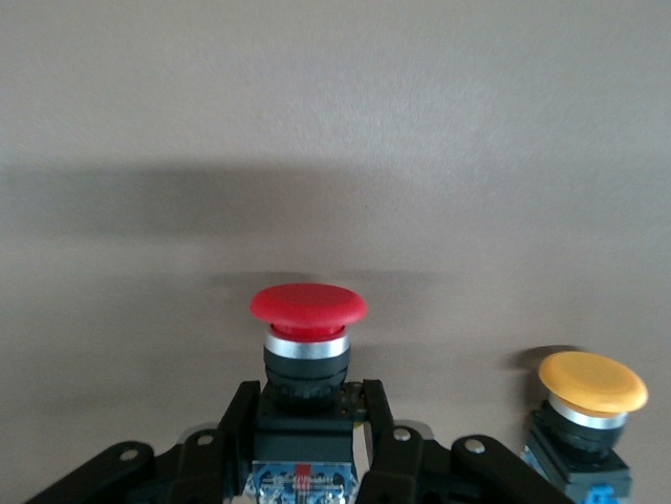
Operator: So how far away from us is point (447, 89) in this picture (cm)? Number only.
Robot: 16
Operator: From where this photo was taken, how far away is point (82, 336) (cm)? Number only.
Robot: 18
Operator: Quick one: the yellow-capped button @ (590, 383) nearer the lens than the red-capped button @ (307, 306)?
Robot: No.
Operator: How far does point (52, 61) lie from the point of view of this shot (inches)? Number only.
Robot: 6
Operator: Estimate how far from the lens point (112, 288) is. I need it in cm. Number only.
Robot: 17
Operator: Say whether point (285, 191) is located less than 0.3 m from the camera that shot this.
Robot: Yes.
